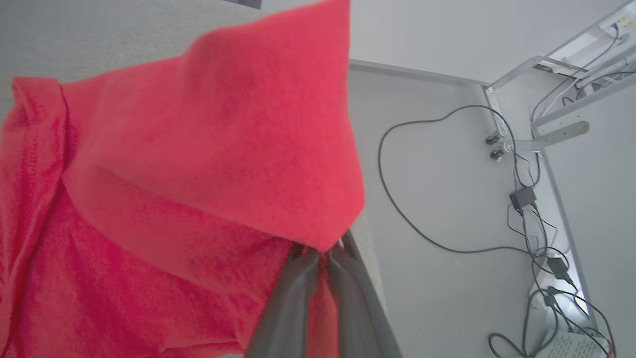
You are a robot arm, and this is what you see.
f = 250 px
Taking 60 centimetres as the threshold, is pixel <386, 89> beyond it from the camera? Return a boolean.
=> True
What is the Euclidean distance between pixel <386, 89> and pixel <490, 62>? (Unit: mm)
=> 372 millimetres.
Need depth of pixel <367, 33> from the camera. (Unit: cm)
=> 66.0 centimetres.
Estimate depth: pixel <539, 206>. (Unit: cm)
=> 93.2 centimetres.
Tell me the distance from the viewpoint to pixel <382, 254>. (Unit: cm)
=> 68.1 centimetres.
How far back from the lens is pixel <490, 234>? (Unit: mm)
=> 816 millimetres.
